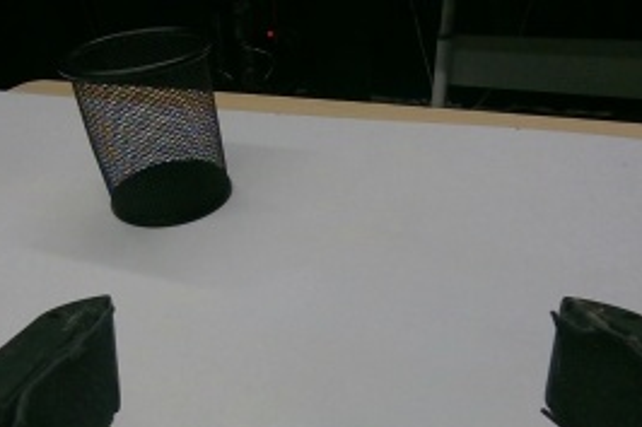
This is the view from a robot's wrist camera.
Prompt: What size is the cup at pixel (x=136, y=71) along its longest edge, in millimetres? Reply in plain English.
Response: The object referred to as the cup at pixel (x=136, y=71) is roughly 124 mm long.

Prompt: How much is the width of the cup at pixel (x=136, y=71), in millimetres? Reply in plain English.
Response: The width across the cup at pixel (x=136, y=71) works out to 73 mm.

